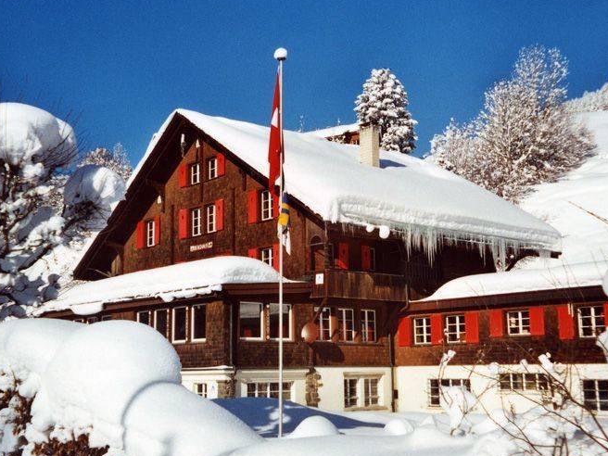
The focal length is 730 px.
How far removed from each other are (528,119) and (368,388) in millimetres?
33525

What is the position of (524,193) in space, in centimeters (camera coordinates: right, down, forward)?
(1533, -242, 5082)

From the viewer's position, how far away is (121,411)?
200 inches

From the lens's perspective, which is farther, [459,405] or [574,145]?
[574,145]

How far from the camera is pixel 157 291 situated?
22.4 m

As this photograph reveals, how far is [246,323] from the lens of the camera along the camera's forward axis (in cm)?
2527

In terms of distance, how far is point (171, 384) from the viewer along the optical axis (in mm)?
5404

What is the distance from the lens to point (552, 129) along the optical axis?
52835 millimetres

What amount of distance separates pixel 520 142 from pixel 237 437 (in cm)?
5018

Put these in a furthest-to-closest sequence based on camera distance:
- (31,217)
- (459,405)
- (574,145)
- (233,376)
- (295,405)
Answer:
(574,145)
(233,376)
(295,405)
(31,217)
(459,405)

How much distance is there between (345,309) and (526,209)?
28.8 m

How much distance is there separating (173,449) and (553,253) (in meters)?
25.4

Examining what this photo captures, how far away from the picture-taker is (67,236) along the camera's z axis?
42.1ft

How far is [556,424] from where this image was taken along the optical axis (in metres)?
3.65

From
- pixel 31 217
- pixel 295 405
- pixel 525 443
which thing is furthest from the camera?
pixel 295 405

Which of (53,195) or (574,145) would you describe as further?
(574,145)

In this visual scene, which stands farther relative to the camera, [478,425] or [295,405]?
[295,405]

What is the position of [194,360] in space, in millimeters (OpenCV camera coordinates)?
(-3279, 3942, 21800)

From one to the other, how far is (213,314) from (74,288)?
940cm

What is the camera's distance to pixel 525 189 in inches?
1991

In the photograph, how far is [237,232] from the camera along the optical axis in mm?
24917

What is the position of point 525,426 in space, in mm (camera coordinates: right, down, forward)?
(1130, 1012, 3729)

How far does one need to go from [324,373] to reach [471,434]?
59.1ft
